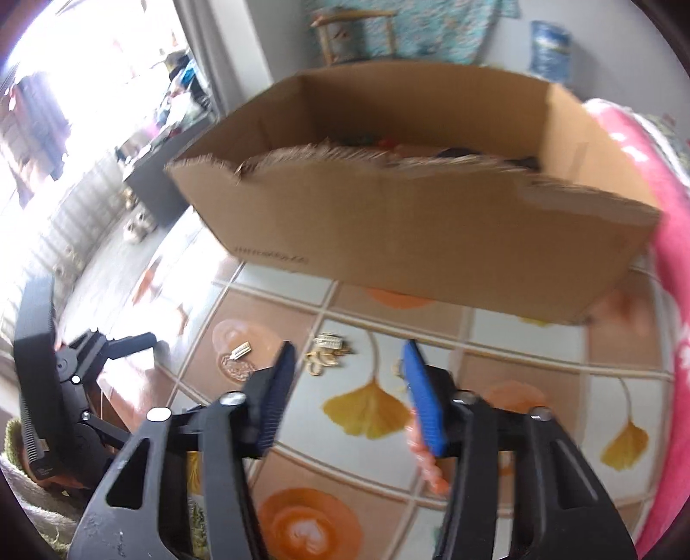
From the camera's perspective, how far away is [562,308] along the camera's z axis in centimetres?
12.9

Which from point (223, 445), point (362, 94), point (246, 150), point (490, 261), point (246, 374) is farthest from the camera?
point (362, 94)

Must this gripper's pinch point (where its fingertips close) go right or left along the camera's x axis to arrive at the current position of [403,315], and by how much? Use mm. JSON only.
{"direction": "right", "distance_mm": 32}

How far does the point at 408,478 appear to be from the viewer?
0.114 metres

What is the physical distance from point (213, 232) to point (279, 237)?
0.254 feet

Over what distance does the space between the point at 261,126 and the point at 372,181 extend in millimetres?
207

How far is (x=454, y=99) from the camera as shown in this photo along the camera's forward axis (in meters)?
0.225

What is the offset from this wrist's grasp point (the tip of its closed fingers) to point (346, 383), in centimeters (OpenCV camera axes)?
(-0.5, 2.4, 2.4)

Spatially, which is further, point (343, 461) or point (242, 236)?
point (242, 236)

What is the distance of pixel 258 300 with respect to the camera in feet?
0.656

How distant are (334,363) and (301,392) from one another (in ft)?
0.093

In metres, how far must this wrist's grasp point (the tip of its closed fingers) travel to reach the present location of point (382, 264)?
0.059

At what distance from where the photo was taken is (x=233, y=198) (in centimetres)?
15.1

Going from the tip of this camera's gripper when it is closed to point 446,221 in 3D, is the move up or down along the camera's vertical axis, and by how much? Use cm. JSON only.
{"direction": "up", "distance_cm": 6.4}

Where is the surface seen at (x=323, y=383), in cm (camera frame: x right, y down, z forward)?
(-1.8, 6.2, 15.5)

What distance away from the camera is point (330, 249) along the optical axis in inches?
6.54

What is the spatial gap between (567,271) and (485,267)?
0.157 ft

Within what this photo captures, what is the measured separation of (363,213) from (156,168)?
1420 millimetres

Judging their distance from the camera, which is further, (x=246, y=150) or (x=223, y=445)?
(x=246, y=150)

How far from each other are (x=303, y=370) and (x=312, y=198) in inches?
4.14

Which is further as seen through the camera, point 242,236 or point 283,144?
point 283,144

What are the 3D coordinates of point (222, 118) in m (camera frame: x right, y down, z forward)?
(-0.120, -0.152, 0.189)

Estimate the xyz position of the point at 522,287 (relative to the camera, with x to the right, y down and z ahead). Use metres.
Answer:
(0.098, 0.003, 0.130)

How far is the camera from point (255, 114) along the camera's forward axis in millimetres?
223

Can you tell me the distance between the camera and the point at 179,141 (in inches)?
39.17

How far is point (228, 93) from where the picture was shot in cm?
122.1

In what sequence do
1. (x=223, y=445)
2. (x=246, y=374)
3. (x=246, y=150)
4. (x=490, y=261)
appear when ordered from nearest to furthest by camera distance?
(x=223, y=445) → (x=490, y=261) → (x=246, y=374) → (x=246, y=150)
